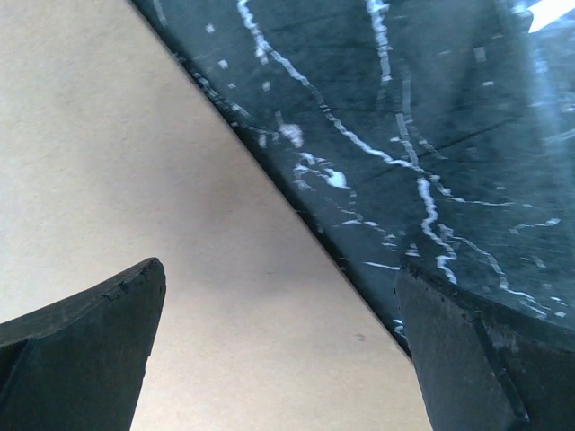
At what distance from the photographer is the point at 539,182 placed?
0.392 feet

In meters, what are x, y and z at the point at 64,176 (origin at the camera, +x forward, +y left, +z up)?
(0.163, 0.095, 0.017)

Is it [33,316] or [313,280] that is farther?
[313,280]

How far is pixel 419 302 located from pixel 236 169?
7.6 cm

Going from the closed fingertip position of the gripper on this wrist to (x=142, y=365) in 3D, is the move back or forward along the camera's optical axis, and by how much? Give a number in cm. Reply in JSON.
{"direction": "back", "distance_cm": 2.3}

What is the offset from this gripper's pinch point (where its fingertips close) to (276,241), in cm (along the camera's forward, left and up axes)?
(0.8, 0.1, 0.8)

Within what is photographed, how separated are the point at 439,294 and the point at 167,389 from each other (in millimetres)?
224

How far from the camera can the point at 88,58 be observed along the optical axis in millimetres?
127

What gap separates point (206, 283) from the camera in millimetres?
184

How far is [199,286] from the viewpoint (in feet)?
0.612

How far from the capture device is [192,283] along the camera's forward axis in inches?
7.32

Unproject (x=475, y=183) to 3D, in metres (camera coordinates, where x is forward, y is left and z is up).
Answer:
(0.125, -0.060, 0.010)

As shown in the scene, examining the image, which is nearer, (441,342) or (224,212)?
(441,342)

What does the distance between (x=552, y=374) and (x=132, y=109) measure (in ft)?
0.448

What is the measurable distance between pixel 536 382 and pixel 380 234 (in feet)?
0.271

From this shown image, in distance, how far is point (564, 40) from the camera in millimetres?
96

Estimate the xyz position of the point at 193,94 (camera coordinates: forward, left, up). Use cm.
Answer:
(12.6, 3.0, 3.9)

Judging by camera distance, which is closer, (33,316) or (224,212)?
(33,316)

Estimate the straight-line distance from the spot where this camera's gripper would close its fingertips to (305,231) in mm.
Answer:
17

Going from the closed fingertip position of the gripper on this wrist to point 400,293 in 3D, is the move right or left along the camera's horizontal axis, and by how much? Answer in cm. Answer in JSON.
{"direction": "right", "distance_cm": 4.6}

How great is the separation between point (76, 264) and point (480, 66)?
0.199 meters

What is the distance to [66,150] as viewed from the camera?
15.4 cm

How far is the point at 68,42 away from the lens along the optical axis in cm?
12.5

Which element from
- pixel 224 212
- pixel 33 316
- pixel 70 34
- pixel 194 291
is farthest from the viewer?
pixel 194 291

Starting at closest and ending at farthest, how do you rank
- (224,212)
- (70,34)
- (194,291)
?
(70,34) → (224,212) → (194,291)

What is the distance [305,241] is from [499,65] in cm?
8.6

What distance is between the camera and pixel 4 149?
161mm
